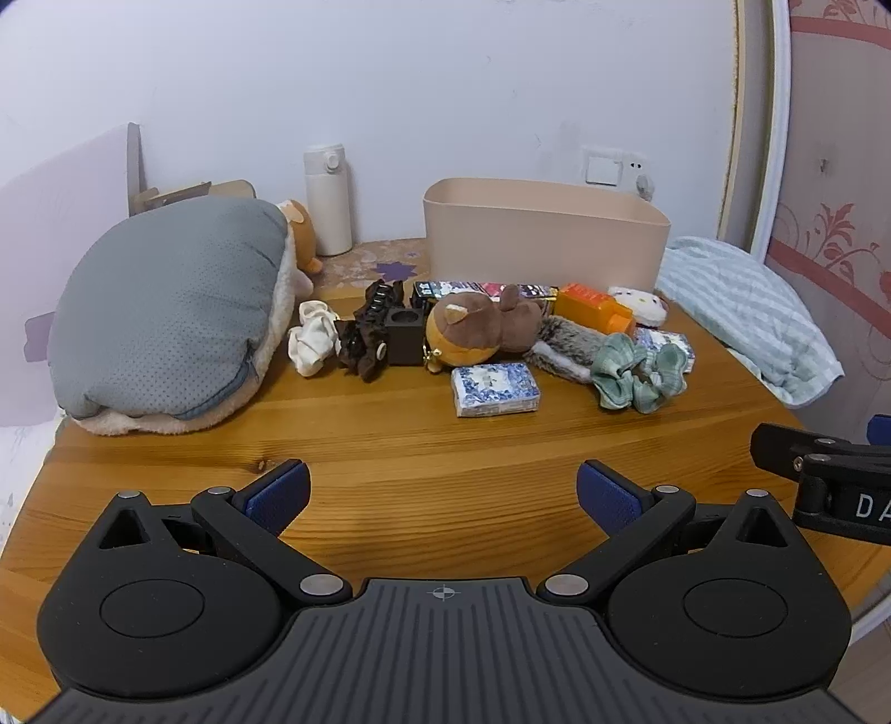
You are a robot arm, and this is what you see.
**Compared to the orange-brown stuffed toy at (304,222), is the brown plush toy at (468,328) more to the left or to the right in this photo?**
right

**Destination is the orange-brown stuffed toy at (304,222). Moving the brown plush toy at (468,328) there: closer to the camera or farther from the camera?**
farther

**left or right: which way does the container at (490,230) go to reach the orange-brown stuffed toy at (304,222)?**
left

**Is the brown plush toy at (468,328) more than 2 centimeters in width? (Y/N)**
Y

